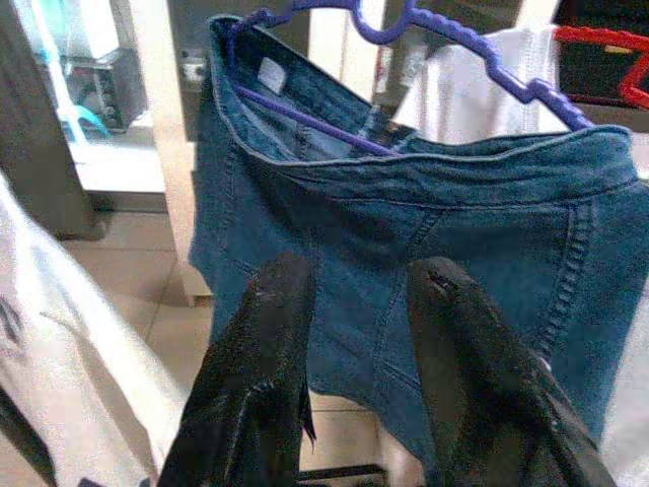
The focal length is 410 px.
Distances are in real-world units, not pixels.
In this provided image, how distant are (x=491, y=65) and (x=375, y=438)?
871mm

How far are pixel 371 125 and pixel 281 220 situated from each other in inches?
4.28

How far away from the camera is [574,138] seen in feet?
0.599

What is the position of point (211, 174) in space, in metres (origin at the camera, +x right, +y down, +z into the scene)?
(-0.093, -0.061, 0.344)

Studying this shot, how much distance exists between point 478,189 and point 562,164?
3.8 cm

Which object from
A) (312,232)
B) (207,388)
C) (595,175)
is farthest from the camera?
(312,232)

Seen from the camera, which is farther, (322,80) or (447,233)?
(322,80)

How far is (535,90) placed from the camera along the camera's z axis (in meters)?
0.194

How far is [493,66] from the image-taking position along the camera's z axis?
0.203m

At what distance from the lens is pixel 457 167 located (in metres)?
0.202

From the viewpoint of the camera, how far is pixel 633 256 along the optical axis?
19.7cm

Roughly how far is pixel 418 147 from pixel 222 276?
0.213 metres

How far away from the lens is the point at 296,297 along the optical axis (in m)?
0.079

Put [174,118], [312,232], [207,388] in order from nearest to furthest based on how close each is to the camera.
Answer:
[207,388] → [312,232] → [174,118]

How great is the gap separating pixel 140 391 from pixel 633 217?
11.46 inches

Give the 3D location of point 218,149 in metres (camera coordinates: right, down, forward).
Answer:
(-0.081, -0.076, 0.323)

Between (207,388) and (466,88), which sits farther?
(466,88)

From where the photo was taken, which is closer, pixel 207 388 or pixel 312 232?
pixel 207 388

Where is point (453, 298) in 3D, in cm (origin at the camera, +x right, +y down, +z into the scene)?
(2.4, 1.0, 7.6)

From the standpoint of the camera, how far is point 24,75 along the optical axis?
3.067ft

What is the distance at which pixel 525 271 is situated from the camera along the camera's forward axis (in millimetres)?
225

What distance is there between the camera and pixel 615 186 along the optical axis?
187 mm

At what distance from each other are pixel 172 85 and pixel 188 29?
4.00 inches
